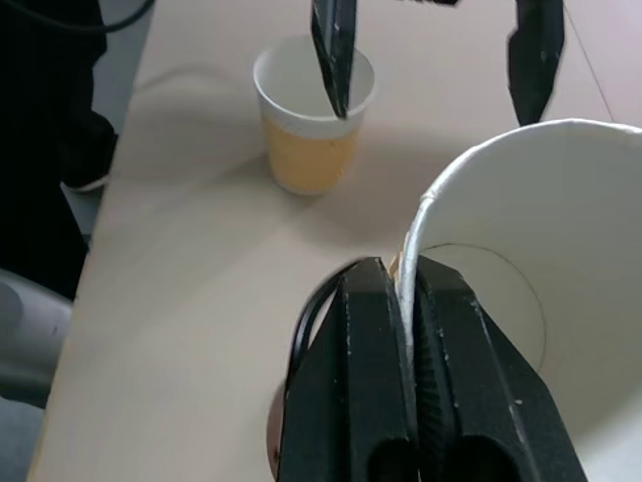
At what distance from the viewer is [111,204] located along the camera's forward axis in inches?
13.33

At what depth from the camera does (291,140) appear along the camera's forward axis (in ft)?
1.003

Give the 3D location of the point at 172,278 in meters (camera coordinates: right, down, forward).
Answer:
(-0.089, 0.023, 0.319)

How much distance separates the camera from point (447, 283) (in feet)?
0.247

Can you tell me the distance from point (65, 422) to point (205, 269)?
0.110 m

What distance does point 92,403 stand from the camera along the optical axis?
28.0 centimetres

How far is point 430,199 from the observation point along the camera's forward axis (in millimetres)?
83

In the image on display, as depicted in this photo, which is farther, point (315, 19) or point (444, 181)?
point (315, 19)

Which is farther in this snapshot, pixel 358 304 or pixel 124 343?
pixel 124 343

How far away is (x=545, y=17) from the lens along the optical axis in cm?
19.6

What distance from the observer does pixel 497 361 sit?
2.56 inches

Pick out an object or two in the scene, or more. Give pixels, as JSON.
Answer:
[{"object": "holder", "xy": [317, 337]}]

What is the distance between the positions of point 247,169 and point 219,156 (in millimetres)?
23

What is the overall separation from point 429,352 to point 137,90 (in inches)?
14.88

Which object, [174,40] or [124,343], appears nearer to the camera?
[124,343]

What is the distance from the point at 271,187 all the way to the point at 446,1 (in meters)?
0.174

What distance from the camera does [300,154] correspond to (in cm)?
31.7

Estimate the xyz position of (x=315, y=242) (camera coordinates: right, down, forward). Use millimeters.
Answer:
(-4, 1, 340)
